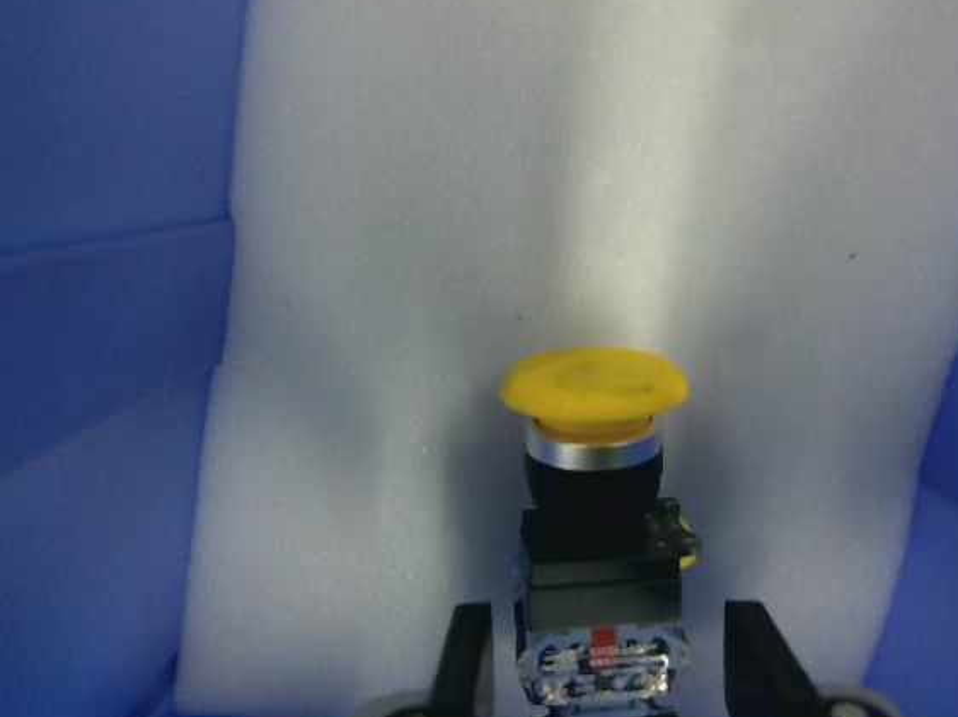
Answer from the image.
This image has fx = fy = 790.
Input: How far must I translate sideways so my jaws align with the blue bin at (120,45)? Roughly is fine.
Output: 8 centimeters to the left
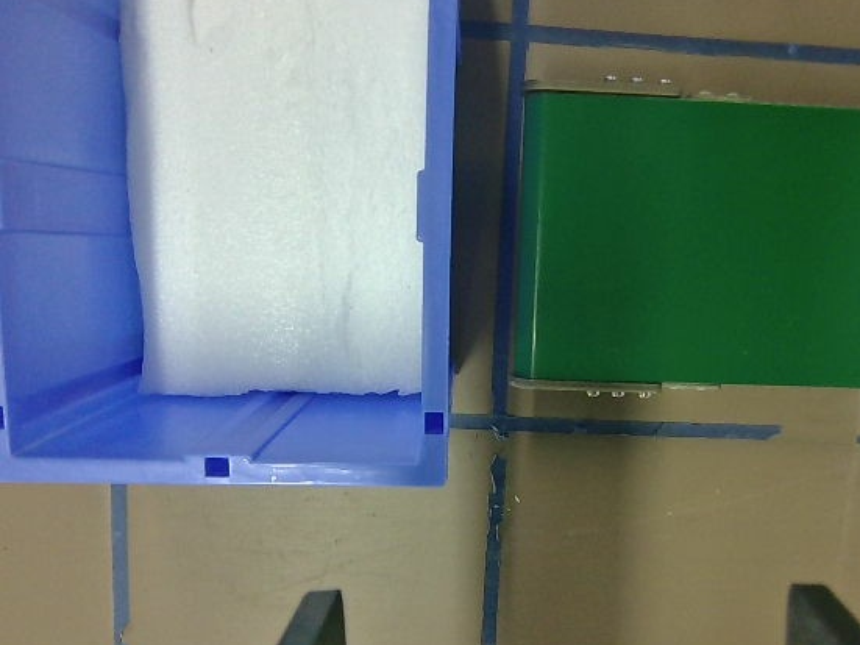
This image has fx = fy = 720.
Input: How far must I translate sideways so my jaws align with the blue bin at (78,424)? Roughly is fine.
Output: 23 centimeters to the left
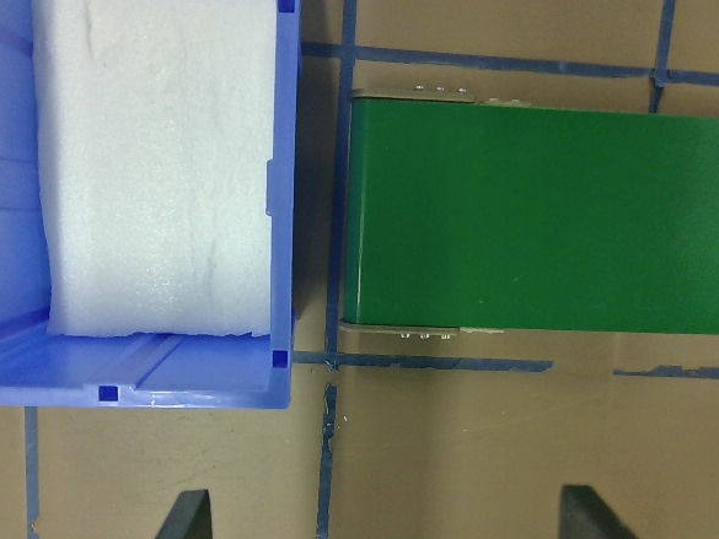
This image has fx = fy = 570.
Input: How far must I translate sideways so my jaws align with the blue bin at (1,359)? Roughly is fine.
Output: 23 centimeters to the left
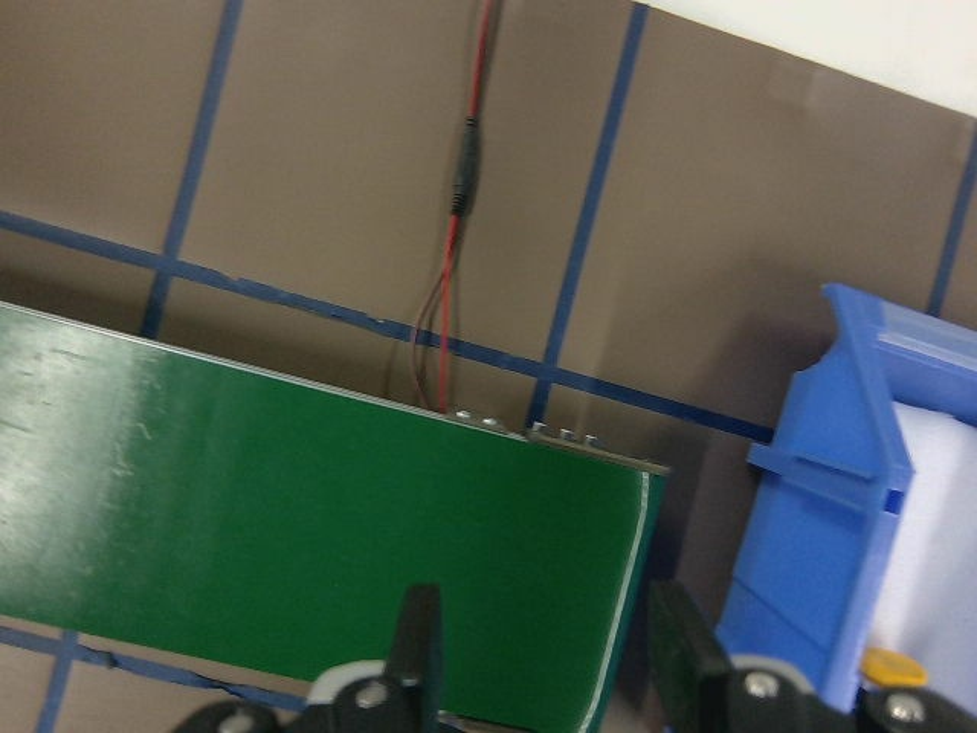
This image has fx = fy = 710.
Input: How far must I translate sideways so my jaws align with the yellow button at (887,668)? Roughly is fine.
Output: 22 centimeters to the right
